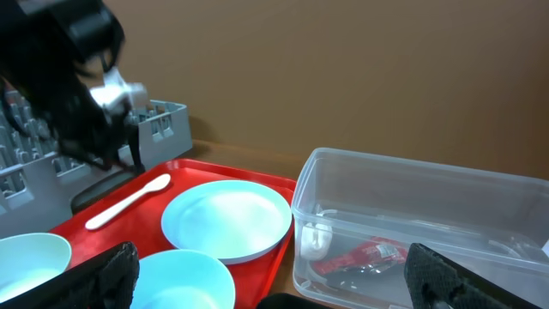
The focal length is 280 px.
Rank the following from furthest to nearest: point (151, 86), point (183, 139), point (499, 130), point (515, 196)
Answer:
1. point (151, 86)
2. point (183, 139)
3. point (499, 130)
4. point (515, 196)

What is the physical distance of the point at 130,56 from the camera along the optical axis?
2.277ft

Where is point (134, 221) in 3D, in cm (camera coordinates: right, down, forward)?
(-20.1, 9.9, 40.4)

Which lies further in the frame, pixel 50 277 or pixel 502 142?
pixel 502 142

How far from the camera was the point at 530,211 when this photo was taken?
364 millimetres

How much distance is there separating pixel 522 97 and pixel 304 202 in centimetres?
43.9

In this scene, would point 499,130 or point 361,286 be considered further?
point 499,130

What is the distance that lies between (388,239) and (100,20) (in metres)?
0.373

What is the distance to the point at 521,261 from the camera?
22.7 centimetres

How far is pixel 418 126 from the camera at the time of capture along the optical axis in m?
0.539

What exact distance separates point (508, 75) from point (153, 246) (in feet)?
2.023

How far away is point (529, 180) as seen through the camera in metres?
0.354

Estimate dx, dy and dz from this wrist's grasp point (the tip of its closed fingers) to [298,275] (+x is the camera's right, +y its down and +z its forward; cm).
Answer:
(3.1, 10.5, 22.6)

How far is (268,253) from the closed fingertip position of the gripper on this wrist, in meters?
0.277

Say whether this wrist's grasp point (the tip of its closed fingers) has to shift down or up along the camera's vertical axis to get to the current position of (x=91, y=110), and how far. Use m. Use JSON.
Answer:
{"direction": "up", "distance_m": 0.086}

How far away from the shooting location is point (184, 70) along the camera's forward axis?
2.166 ft

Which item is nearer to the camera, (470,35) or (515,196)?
(515,196)

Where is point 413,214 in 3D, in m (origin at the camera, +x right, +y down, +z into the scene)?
(0.216, 0.092, 0.423)

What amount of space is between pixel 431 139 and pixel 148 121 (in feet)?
1.801

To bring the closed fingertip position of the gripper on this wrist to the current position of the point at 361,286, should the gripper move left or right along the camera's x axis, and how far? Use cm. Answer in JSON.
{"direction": "right", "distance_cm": 9.9}

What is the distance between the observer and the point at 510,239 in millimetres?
388

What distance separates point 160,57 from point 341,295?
0.634 metres

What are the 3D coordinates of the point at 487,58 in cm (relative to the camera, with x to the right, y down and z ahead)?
(36.4, -16.0, 46.5)

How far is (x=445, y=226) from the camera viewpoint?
0.413 meters

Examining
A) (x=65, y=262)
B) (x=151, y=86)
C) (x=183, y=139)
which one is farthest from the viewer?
(x=151, y=86)

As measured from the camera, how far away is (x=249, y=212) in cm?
43.2

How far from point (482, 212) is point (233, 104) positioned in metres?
0.507
